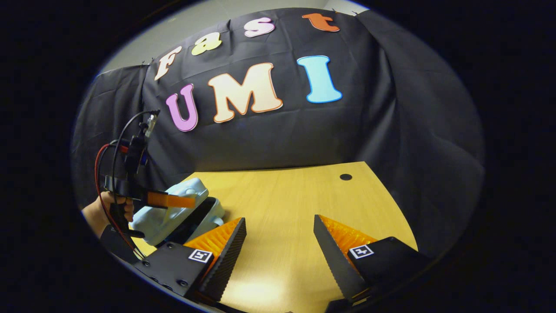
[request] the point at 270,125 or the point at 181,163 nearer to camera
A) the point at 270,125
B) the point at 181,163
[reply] A)
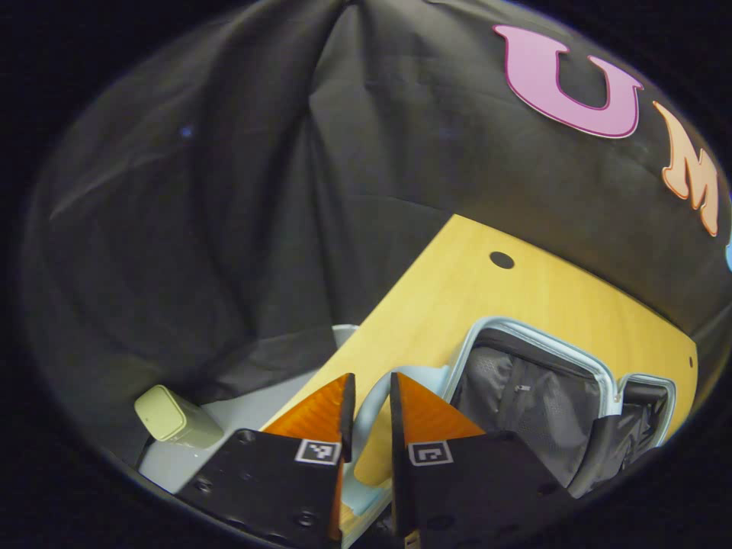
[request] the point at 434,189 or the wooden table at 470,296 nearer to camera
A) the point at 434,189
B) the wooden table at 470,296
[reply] B)
